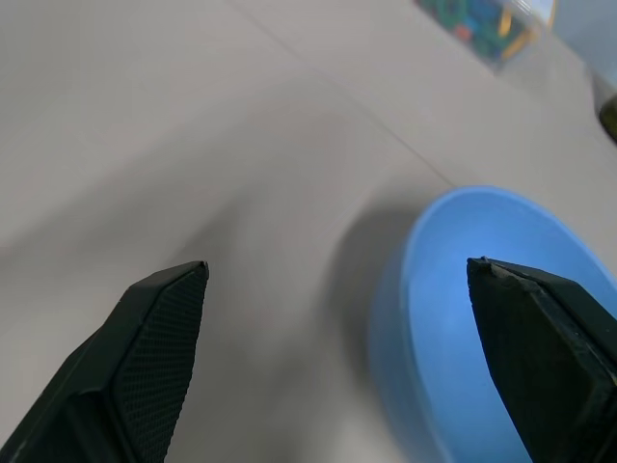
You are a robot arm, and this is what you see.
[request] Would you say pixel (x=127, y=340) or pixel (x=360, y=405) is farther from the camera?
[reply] pixel (x=360, y=405)
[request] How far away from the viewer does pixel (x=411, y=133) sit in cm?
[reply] 27.3
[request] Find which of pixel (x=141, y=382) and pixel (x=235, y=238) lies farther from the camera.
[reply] pixel (x=235, y=238)
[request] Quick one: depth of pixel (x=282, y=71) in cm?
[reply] 24.3
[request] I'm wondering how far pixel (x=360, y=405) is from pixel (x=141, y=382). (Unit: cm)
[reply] 11.7
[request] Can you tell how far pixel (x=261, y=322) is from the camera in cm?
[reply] 15.7
